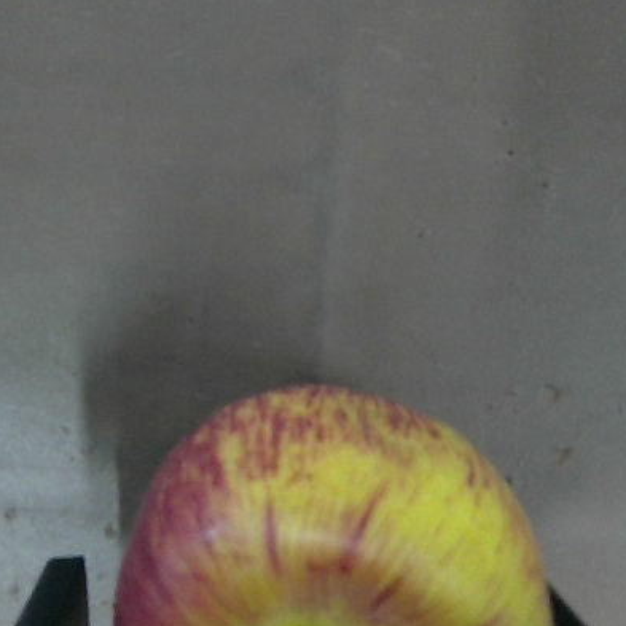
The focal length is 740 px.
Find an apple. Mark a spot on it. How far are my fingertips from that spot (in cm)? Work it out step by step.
Where the fingertips would meet: at (284, 585), depth ≈ 16.0 cm
Apple: at (328, 545), depth ≈ 9.6 cm
Forward = object depth − fingertip depth = 9.6 − 16.0 = -6.4 cm
Right of the fingertips ≈ 0.2 cm
Down from the fingertips ≈ -2.9 cm
Straight-line distance = √(forward² + right² + down²) = √((-6.4)² + 0.2² + (-2.9)²) = 7.0 cm
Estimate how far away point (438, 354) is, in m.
0.149
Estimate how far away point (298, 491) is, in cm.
9.9
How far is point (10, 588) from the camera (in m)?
0.157
